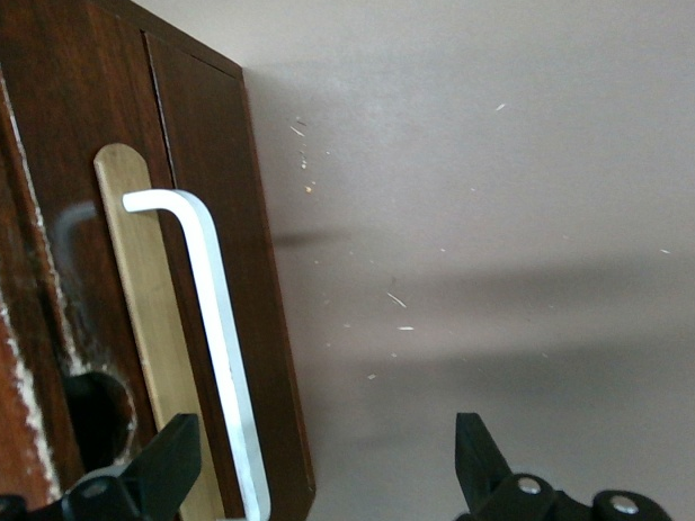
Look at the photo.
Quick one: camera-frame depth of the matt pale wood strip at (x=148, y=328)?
roughly 0.185 m
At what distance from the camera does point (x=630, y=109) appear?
roughly 0.270 m
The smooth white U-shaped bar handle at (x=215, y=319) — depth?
roughly 0.179 m
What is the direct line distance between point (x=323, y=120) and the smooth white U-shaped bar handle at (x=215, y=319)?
roughly 0.184 m
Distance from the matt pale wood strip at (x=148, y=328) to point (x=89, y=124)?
roughly 0.084 m
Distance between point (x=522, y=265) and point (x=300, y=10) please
roughly 0.233 m
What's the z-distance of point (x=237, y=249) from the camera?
roughly 0.278 m
